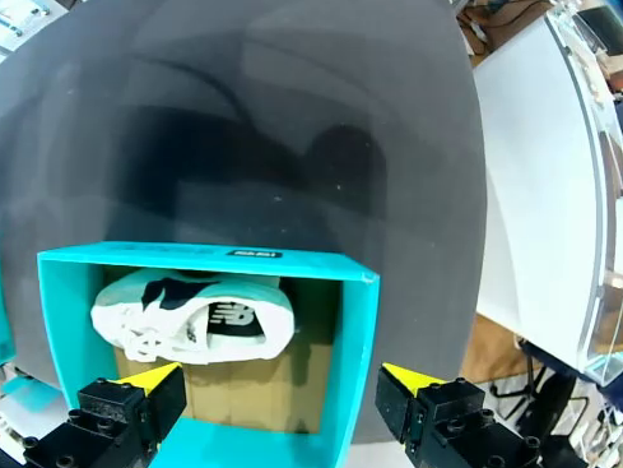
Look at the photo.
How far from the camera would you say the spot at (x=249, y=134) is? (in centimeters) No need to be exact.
34 cm
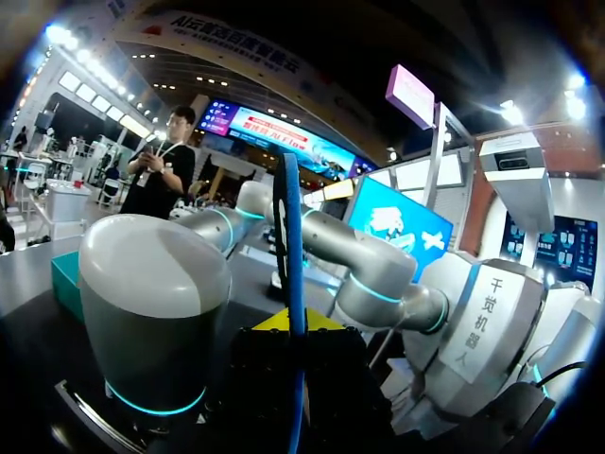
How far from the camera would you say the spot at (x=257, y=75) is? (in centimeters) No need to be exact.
401 cm
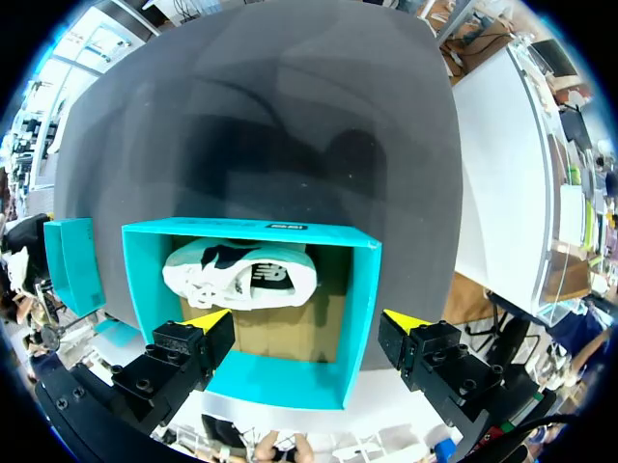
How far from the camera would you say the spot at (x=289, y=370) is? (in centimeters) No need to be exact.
35 cm
